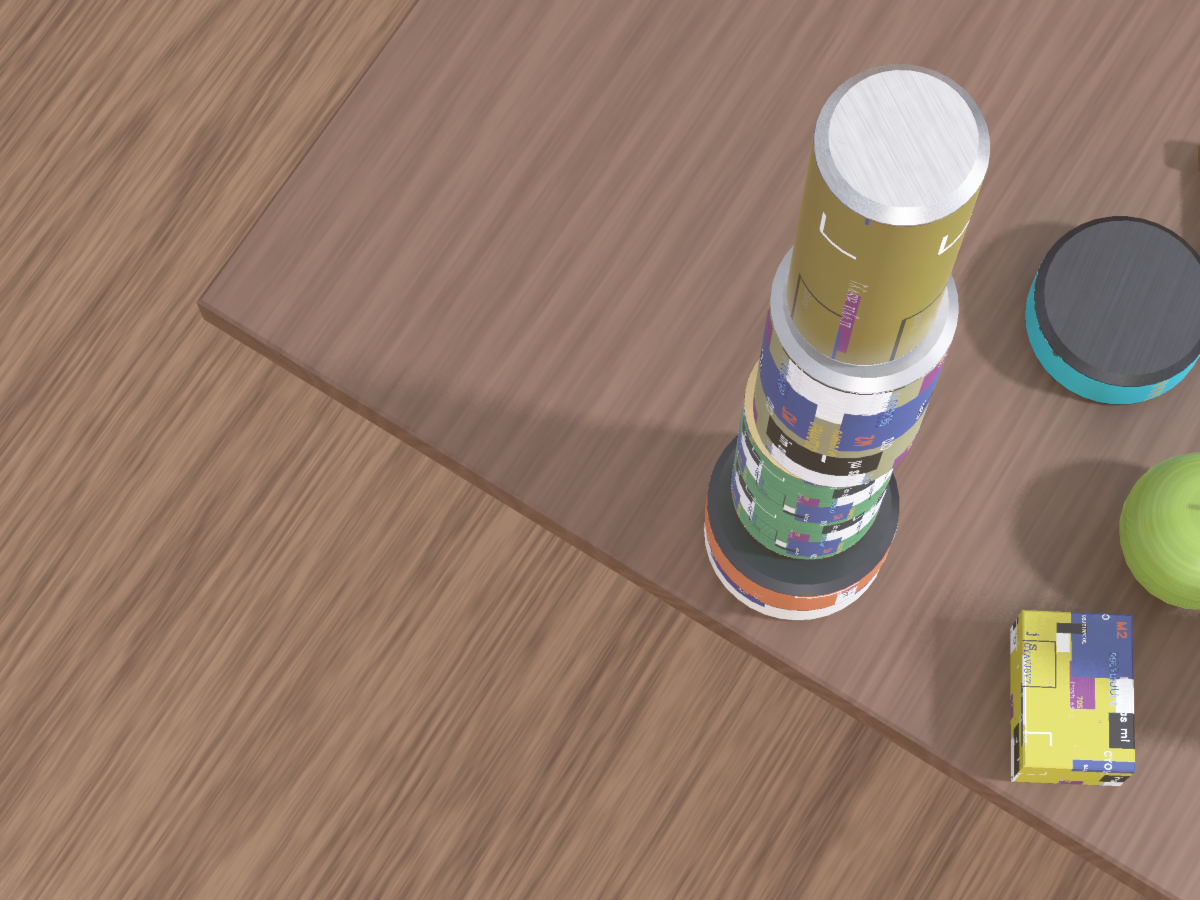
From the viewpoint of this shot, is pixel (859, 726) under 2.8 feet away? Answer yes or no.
No
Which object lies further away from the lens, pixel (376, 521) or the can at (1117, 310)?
Pixel (376, 521)
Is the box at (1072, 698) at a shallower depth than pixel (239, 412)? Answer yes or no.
Yes
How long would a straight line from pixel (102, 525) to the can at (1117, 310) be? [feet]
3.1 feet
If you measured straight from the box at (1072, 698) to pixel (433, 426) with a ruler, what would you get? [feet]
1.1 feet
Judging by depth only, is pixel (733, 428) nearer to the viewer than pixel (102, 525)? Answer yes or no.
Yes
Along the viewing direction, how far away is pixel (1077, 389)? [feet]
4.0 feet
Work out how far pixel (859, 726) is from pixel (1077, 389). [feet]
2.3 feet
